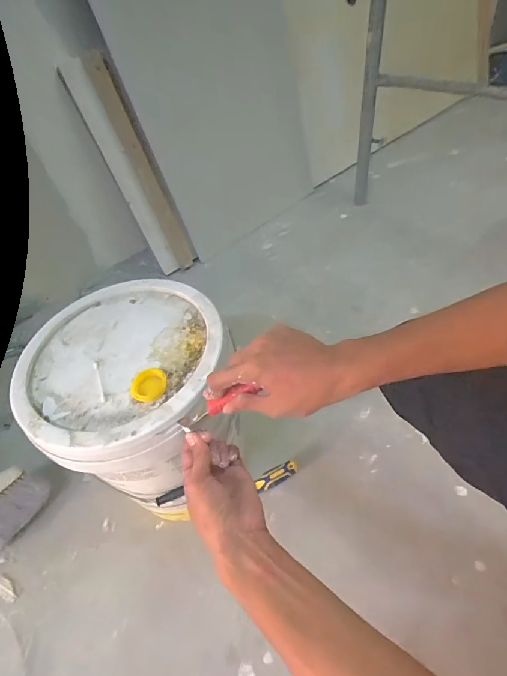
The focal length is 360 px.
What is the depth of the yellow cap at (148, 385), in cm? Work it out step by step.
Opposite edges: (130, 385), (167, 385)
True size ≈ 4.6 cm
Apparent size = 167 - 130 = 37 px
Distance from the camera = focal length · true size / apparent size = 360 · 4.6 / 37 = 44.8 cm
